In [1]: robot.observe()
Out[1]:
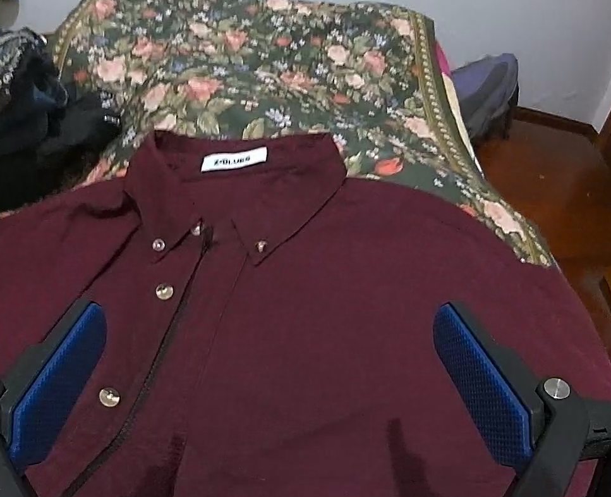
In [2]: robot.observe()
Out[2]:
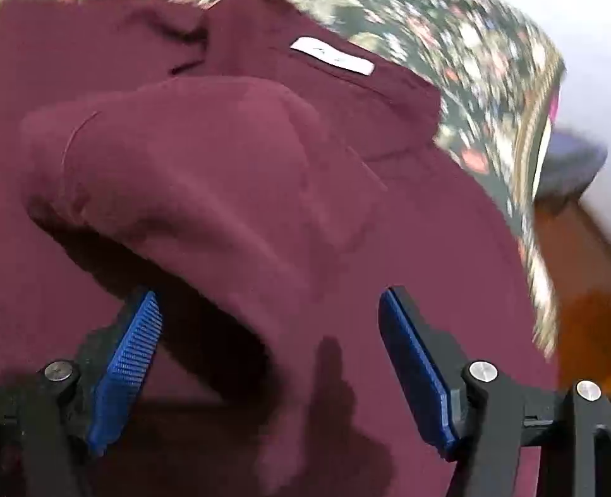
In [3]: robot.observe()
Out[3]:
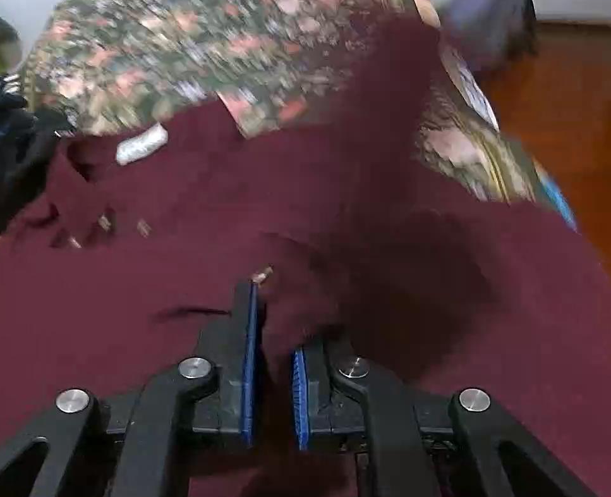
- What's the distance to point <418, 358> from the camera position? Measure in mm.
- 156 millimetres
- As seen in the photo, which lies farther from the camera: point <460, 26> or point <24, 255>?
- Point <460, 26>
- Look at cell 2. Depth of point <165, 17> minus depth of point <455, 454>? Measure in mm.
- 146 millimetres
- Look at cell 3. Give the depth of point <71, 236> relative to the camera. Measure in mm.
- 281 millimetres
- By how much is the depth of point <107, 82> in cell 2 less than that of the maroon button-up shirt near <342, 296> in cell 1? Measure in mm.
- 58 millimetres
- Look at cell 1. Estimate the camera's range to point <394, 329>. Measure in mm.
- 217 millimetres
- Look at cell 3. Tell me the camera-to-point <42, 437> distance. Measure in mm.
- 55 millimetres
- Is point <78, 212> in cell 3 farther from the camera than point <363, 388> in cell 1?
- Yes
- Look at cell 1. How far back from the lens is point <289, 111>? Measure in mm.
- 382 millimetres
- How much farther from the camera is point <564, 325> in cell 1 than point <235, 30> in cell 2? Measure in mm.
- 44 millimetres
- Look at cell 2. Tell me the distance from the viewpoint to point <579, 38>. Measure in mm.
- 981 millimetres
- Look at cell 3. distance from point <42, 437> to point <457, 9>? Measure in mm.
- 1424 millimetres
